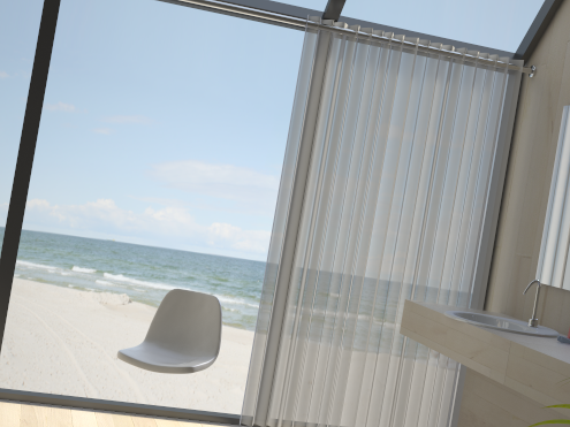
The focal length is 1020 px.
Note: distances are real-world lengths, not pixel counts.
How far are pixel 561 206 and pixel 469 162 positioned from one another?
641mm

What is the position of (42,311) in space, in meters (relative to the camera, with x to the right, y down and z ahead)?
(-3.56, 1.43, 15.03)

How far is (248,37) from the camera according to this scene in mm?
15308

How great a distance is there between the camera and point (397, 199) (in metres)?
5.23

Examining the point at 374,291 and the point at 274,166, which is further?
the point at 274,166

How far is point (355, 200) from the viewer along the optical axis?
17.0 ft

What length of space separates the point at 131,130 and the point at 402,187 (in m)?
10.4

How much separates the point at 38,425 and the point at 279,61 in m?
11.3

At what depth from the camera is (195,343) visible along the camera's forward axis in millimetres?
4783

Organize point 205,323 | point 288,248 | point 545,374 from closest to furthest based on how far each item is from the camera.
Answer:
point 545,374, point 205,323, point 288,248

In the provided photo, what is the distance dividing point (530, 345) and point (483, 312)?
3.97 feet

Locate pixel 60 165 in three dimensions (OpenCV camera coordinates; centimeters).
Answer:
(-329, -71, 1497)

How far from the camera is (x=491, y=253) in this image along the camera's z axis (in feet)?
17.5

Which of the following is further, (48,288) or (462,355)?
(48,288)

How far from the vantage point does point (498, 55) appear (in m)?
5.29

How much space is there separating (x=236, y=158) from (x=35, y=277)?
344 cm

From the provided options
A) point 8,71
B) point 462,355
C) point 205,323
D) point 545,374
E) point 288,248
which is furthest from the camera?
point 8,71

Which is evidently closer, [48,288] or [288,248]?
[288,248]

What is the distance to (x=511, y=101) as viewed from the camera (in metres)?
5.34

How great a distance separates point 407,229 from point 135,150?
1037 centimetres

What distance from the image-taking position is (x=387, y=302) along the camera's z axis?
530 cm

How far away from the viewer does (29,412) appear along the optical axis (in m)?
4.78

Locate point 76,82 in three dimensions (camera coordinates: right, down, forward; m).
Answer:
(-3.06, -1.93, 14.96)
